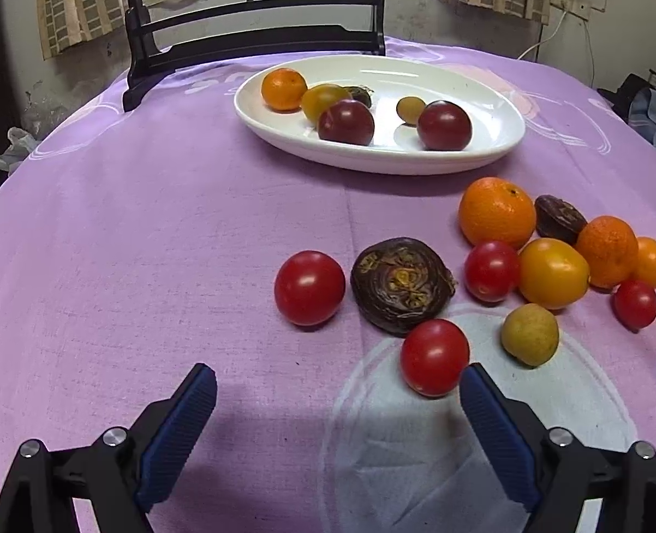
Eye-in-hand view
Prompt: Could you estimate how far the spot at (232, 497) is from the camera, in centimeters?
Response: 10.0cm

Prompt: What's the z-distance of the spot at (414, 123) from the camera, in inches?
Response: 10.3in

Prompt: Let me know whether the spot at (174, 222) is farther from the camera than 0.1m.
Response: yes

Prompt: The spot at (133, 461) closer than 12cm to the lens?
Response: yes

